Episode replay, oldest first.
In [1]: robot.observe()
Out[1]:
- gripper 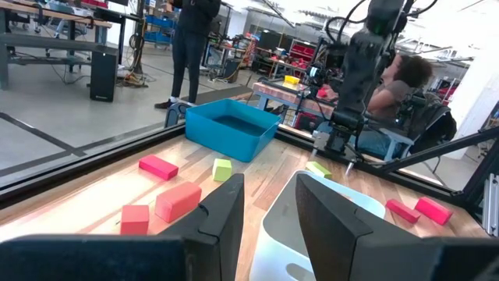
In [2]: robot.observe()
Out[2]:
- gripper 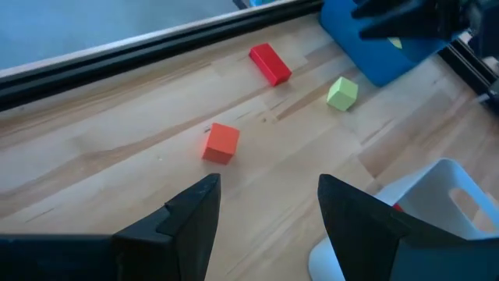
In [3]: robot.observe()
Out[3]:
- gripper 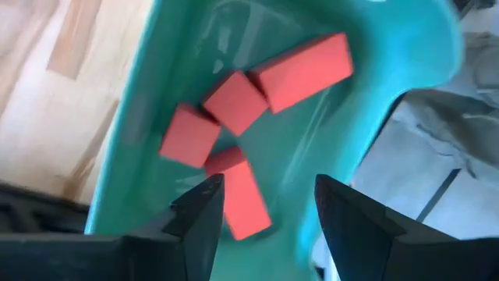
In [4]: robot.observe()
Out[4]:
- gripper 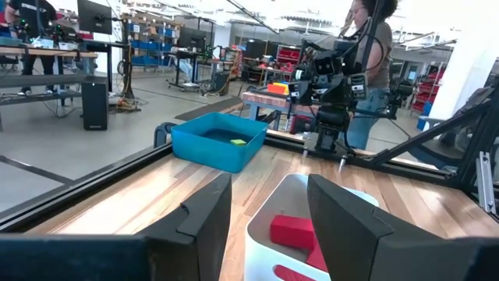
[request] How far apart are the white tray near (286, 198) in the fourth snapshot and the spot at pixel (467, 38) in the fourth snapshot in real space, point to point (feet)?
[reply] The 3D distance between the white tray near (286, 198) in the fourth snapshot and the spot at pixel (467, 38) in the fourth snapshot comes to 8.5 feet.
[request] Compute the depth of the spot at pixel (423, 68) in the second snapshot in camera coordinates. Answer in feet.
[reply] The spot at pixel (423, 68) in the second snapshot appears at a camera distance of 1.6 feet.
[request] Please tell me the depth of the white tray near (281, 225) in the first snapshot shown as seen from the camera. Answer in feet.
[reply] The depth at the white tray near (281, 225) in the first snapshot shown is 1.3 feet.
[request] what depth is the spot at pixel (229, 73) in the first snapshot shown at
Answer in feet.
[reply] The distance from the camera to the spot at pixel (229, 73) in the first snapshot shown is 15.2 feet.
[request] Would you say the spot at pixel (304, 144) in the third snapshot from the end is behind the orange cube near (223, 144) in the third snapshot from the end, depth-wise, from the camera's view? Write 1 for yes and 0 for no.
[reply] 1
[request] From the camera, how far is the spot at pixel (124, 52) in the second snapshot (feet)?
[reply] The distance from the camera to the spot at pixel (124, 52) in the second snapshot is 0.9 feet.
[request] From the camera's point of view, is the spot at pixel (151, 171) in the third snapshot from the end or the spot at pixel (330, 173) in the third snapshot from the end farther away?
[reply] Between the spot at pixel (330, 173) in the third snapshot from the end and the spot at pixel (151, 171) in the third snapshot from the end, the greater distance from the camera belongs to the spot at pixel (330, 173) in the third snapshot from the end.
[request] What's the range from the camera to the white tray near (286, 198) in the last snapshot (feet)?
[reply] Measured from the camera, the white tray near (286, 198) in the last snapshot is 1.4 feet away.
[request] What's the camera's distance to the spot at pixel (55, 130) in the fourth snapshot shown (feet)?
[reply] The range from the camera to the spot at pixel (55, 130) in the fourth snapshot shown is 9.4 feet.
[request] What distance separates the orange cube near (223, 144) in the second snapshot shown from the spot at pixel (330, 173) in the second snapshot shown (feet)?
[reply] Taking depth into account, the orange cube near (223, 144) in the second snapshot shown and the spot at pixel (330, 173) in the second snapshot shown are 0.5 feet apart.
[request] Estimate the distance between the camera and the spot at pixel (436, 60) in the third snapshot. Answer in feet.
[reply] Relative to the camera, the spot at pixel (436, 60) in the third snapshot sits at a depth of 0.4 feet.
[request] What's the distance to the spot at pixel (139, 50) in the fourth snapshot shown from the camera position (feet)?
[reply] Seen from the camera, the spot at pixel (139, 50) in the fourth snapshot shown lies at a depth of 15.5 feet.
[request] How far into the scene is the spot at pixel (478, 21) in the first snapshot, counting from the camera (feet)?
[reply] By my estimate, the spot at pixel (478, 21) in the first snapshot is 12.3 feet from the camera.
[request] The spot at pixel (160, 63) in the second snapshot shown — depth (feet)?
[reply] The spot at pixel (160, 63) in the second snapshot shown is at a depth of 1.0 feet.
